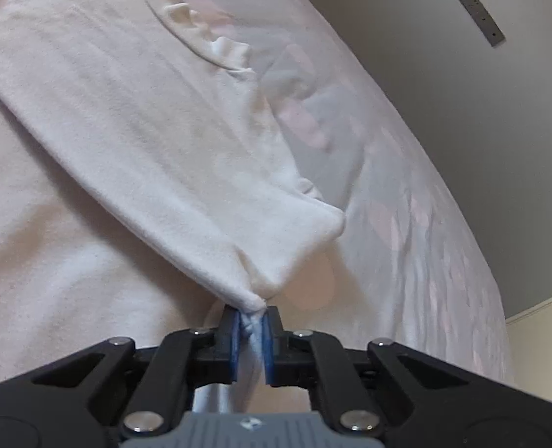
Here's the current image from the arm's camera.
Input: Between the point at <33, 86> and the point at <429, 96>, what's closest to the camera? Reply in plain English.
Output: Comparing how far the point at <33, 86> and the point at <429, 96> are from the camera, the nearer is the point at <33, 86>.
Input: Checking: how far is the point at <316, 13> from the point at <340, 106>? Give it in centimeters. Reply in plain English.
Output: As the crow flies, the point at <316, 13> to the point at <340, 106> is 50.3 cm.
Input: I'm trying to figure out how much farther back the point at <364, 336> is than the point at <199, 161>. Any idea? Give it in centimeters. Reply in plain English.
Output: With the point at <199, 161> set to zero depth, the point at <364, 336> sits at 6.0 cm.
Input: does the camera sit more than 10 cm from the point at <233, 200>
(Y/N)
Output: Y.
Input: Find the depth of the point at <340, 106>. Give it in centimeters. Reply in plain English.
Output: Looking through the camera, the point at <340, 106> is about 52.8 cm away.
